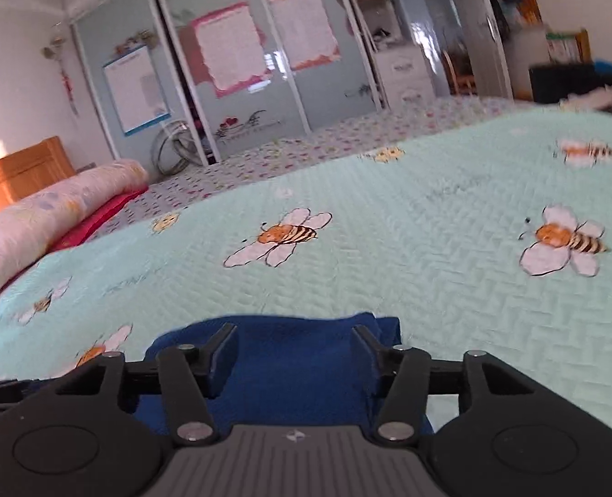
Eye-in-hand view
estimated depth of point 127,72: 207 cm
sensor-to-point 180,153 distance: 238 cm
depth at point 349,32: 205 cm
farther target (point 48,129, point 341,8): point 341,8
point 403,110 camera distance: 131 cm
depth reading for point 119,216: 124 cm
